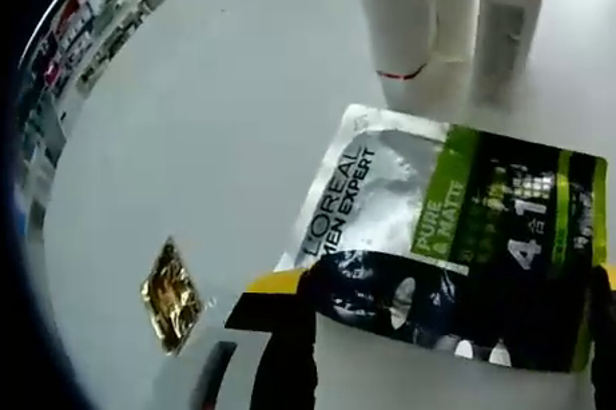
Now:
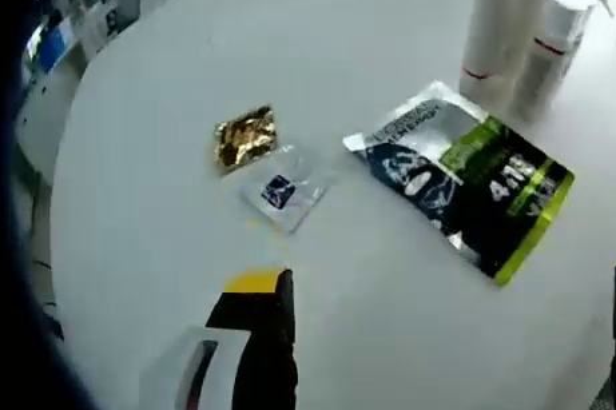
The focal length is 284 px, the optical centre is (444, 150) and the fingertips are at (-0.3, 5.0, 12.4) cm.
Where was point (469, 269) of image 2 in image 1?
[524, 376]
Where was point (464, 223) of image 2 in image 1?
[495, 330]
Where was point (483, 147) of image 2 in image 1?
[466, 188]
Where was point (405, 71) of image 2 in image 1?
[314, 106]
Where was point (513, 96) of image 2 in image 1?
[475, 79]
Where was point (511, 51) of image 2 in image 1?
[445, 13]
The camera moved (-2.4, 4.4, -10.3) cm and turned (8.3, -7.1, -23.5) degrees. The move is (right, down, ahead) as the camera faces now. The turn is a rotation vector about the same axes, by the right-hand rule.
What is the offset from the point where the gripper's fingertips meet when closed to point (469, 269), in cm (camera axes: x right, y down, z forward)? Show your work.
Match in image 1: (524, 376)
Lens distortion: too large to triangulate
Depth ≈ 17.3 cm
Right of the camera ≈ 1.6 cm
Down from the camera ≈ 7.8 cm
Offset = (right, down, depth) − fingertips = (1.6, 7.8, 17.3) − (-0.3, 5.0, 12.4) = (1.9, 2.8, 4.9) cm
Would closing now pinch that exact spot? no
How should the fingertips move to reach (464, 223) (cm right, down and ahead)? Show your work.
Match in image 1: (495, 330)
Lens distortion: too large to triangulate
Depth ≈ 18.9 cm
Right of the camera = (x − centre x) × depth ÷ focal length = (464 − 444) × 18.9 ÷ 284 = 1.3 cm
Down from the camera = (y − centre y) × depth ÷ focal length = (223 − 150) × 18.9 ÷ 284 = 4.9 cm
Offset = (right, down, depth) − fingertips = (1.3, 4.9, 18.9) − (-0.3, 5.0, 12.4) = (1.6, -0.1, 6.5) cm
Would closing now pinch that exact spot? no
